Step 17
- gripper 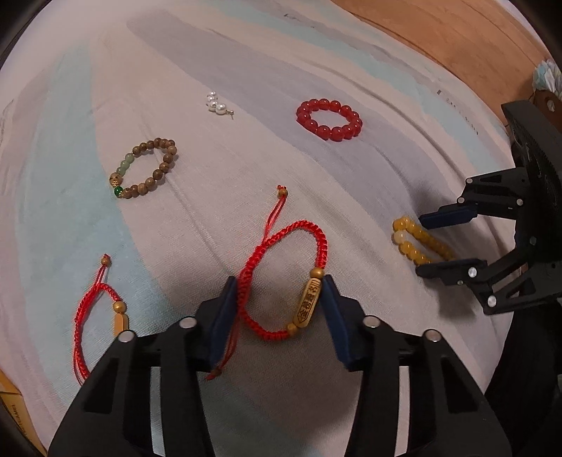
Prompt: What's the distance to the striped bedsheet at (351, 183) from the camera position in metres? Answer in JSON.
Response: {"result_m": 0.163}

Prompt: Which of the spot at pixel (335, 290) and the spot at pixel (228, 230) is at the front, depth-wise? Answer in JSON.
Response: {"result": "spot at pixel (335, 290)"}

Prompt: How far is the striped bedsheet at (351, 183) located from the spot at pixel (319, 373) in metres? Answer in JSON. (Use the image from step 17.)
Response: {"result_m": 0.138}

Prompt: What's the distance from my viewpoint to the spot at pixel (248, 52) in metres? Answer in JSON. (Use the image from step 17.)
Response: {"result_m": 0.270}

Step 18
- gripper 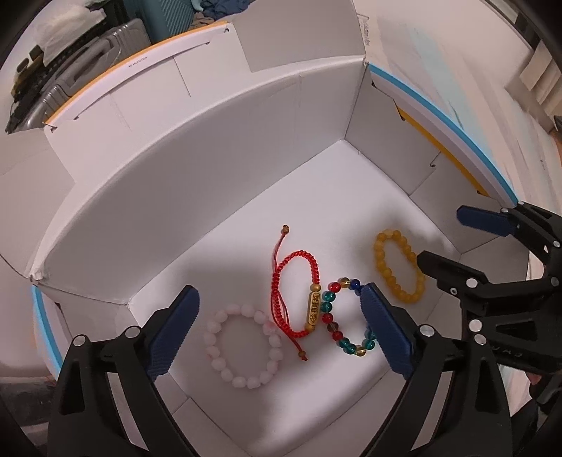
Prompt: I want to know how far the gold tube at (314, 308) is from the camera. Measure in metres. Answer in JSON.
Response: {"result_m": 0.174}

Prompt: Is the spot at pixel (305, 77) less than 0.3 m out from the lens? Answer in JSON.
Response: {"result": true}

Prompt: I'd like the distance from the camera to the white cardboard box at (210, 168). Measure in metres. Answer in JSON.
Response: {"result_m": 0.144}

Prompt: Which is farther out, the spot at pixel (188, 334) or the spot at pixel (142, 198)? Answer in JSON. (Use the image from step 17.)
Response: {"result": "spot at pixel (142, 198)"}

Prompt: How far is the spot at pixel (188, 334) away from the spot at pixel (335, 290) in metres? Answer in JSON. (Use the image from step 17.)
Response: {"result_m": 0.070}

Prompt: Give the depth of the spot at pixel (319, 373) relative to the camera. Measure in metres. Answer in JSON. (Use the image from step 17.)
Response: {"result_m": 0.103}

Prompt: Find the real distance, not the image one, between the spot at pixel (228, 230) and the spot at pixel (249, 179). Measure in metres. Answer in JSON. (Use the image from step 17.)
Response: {"result_m": 0.042}

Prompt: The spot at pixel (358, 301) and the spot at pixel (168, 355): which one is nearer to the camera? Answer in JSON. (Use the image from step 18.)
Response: {"result": "spot at pixel (168, 355)"}

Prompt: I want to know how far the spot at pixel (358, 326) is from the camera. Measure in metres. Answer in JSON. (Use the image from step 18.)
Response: {"result_m": 0.172}

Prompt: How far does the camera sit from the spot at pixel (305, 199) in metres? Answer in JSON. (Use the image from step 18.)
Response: {"result_m": 0.220}

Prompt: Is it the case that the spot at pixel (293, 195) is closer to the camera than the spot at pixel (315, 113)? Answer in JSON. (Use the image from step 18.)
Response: {"result": false}

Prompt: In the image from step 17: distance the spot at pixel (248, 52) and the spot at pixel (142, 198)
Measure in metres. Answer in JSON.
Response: {"result_m": 0.312}

